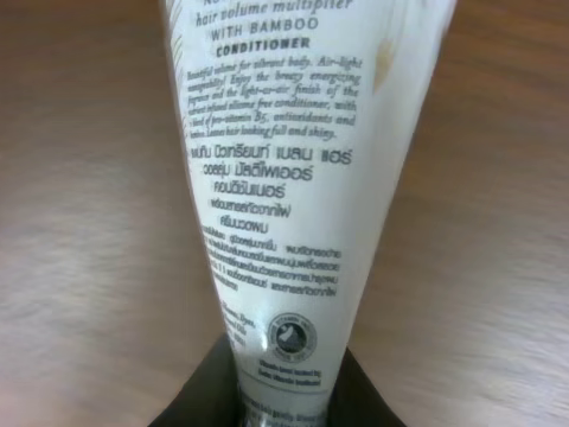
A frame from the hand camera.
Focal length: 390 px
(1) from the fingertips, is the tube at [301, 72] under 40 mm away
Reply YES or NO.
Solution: NO
